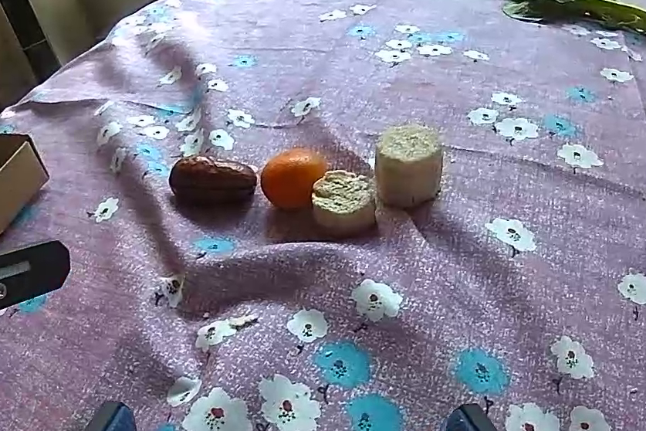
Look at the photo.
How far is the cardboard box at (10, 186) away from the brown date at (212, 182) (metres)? 0.160 meters
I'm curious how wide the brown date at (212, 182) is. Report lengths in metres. 0.026 meters
